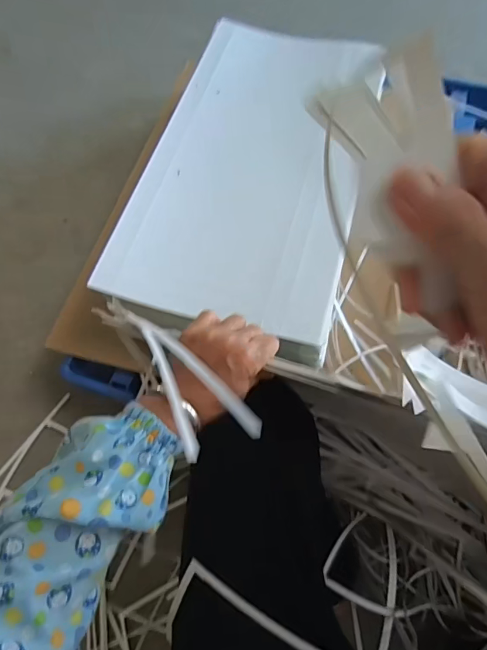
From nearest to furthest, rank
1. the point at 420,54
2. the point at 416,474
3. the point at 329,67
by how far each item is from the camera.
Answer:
the point at 420,54 → the point at 416,474 → the point at 329,67

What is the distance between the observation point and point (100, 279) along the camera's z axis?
64.5 cm

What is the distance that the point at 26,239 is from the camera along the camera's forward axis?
1088 millimetres

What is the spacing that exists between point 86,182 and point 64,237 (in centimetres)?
17.9

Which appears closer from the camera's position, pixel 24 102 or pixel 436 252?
pixel 436 252

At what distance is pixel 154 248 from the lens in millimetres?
676

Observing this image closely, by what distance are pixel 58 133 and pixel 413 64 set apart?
4.243 ft

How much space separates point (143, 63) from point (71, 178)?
0.49 metres

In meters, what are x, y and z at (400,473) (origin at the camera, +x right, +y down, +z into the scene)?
(0.238, 0.225, 0.657)

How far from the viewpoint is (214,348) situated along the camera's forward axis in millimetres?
372

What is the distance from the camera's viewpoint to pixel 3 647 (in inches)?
10.30

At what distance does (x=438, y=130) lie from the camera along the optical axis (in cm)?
17.3

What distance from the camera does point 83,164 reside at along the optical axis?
1200 mm

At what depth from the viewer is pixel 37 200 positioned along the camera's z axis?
1.12 meters

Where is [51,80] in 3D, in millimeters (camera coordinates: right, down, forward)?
(-579, -736, 1306)

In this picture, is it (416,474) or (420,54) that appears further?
(416,474)

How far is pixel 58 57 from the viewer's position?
1323mm

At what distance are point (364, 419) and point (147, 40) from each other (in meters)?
1.37

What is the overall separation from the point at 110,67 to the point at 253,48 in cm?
67.7

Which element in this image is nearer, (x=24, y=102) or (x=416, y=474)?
(x=416, y=474)

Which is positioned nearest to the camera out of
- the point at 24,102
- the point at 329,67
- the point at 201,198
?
the point at 201,198

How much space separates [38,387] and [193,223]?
510mm

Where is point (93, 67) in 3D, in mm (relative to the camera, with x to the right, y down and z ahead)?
(-461, -794, 1335)
